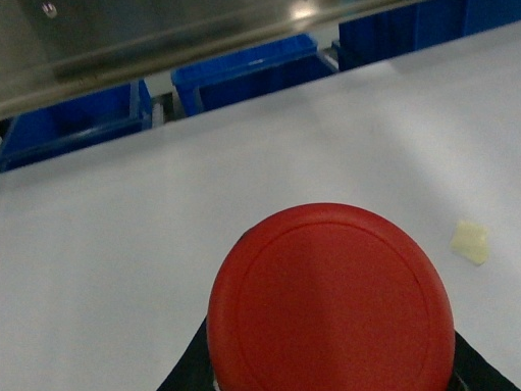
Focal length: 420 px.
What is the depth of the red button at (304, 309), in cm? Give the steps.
Physical span ~ 3.8 cm
Endpoints: (209, 309), (450, 309)
Span in the image = 450 - 209 = 241 px
Depth = focal length * physical span / span in the image = 420 * 3.8 / 241 = 6.6 cm
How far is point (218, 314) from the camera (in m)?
0.065
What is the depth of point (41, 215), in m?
0.373
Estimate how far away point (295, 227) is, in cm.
7.0
